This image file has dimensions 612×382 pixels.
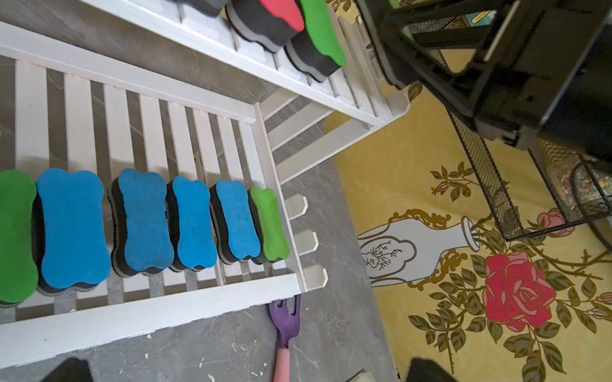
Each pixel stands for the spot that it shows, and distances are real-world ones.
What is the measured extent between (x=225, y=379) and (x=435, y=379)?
37.6 centimetres

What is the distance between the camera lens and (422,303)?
78.1 centimetres

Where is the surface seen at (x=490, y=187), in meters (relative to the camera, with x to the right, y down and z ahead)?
(0.320, -0.006, 0.676)

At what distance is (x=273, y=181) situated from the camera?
1.218 ft

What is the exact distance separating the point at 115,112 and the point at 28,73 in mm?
64

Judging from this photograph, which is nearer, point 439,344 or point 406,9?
point 406,9

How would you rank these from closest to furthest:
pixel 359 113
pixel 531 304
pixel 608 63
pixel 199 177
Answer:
pixel 608 63 < pixel 359 113 < pixel 199 177 < pixel 531 304

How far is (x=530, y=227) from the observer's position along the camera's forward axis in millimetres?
690

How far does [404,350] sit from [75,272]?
2.491 feet

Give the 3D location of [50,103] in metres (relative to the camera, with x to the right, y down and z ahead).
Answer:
(-0.191, -0.062, 0.220)

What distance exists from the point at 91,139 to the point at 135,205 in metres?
0.064

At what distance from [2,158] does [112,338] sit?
0.133 m

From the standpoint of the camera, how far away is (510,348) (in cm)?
69.3

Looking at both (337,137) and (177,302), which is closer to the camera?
(177,302)

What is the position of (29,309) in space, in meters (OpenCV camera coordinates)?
(-0.156, 0.063, 0.165)

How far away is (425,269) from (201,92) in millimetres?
628

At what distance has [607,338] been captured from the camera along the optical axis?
24.71 inches

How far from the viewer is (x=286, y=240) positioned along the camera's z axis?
1.112 ft

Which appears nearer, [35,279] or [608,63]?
[35,279]

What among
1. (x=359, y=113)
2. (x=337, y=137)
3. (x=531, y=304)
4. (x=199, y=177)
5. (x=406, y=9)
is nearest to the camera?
(x=406, y=9)

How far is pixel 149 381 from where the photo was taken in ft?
1.067

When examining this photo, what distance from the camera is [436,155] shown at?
0.796 meters

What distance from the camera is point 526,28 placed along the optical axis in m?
0.176
